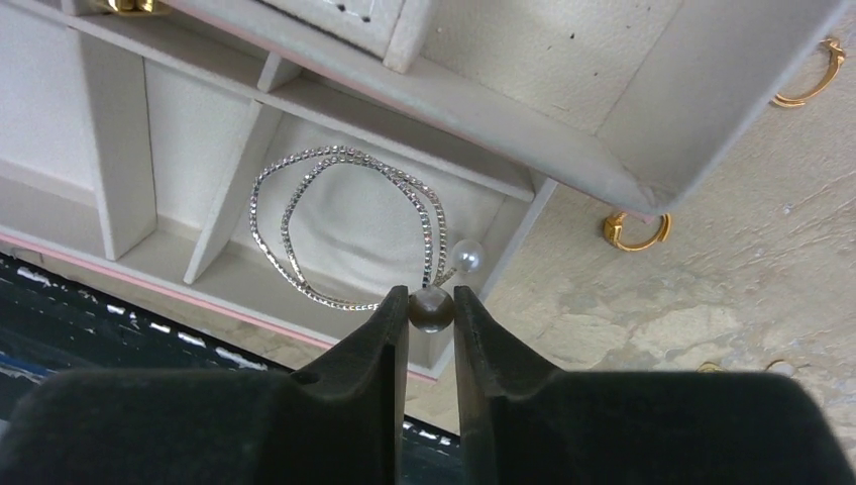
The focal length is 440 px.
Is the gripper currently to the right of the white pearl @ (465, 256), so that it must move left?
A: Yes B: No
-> B
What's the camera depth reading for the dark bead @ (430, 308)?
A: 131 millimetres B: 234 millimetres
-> A
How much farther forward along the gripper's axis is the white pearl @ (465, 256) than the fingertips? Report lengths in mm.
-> 14 millimetres
